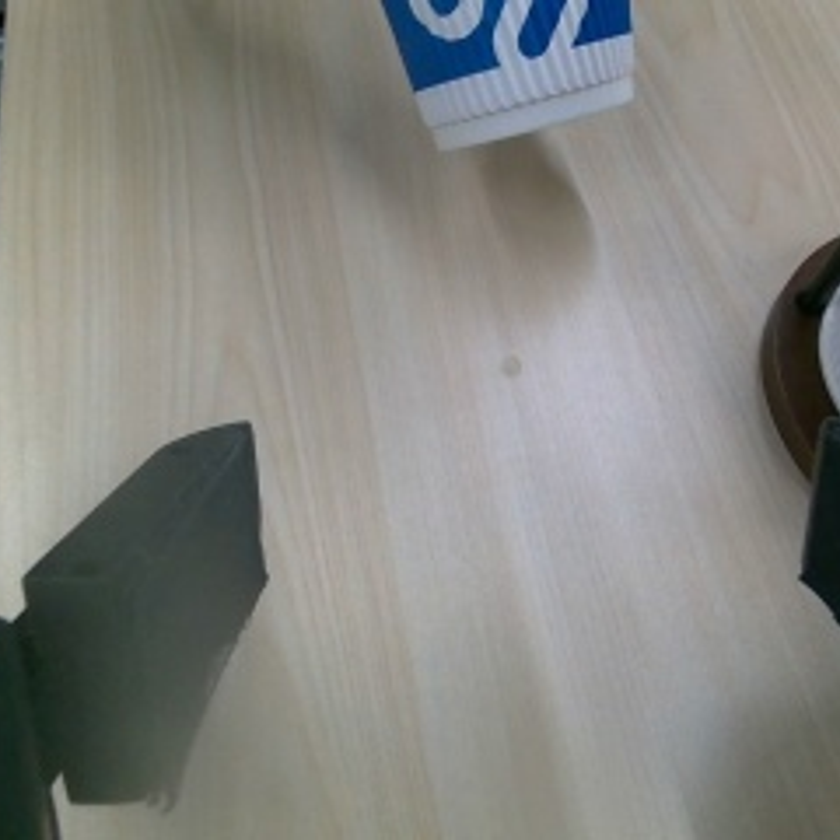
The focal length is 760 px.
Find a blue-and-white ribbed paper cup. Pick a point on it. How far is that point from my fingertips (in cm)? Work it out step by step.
Where the fingertips would meet: pixel (527, 463), depth ~ 11.2 cm
Blue-and-white ribbed paper cup: pixel (509, 61), depth ~ 18.5 cm
Forward = object depth - fingertip depth = 18.5 - 11.2 = 7.3 cm
Right of the fingertips ~ 0.1 cm
Down from the fingertips ~ -9.4 cm
Straight-line distance = sqrt(forward**2 + right**2 + down**2) = sqrt(7.3**2 + 0.1**2 + (-9.4)**2) = 11.9 cm
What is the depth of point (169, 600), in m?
0.072
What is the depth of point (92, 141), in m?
0.255
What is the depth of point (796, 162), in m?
0.255
